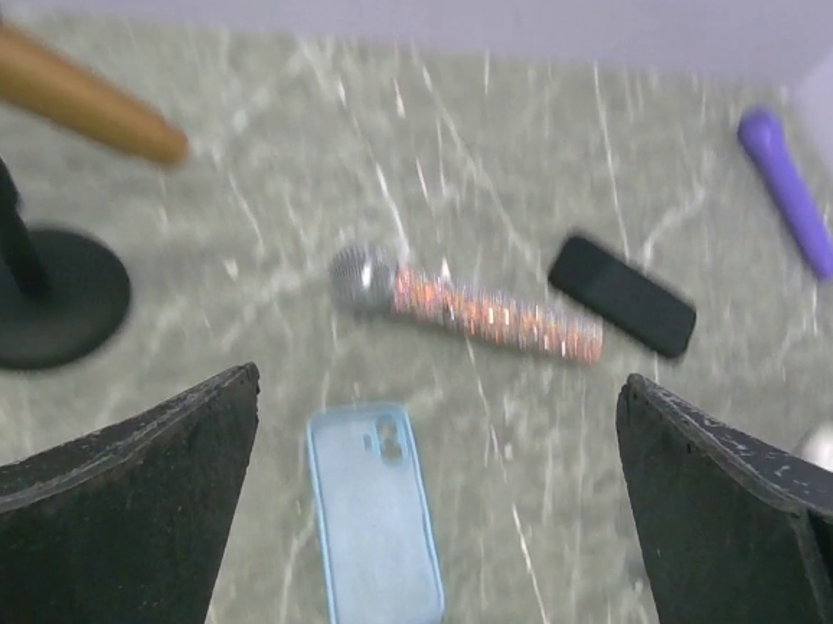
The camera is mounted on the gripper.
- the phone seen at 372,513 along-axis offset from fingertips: 3.2 in
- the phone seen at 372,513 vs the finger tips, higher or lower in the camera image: lower
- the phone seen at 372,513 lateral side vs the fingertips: left
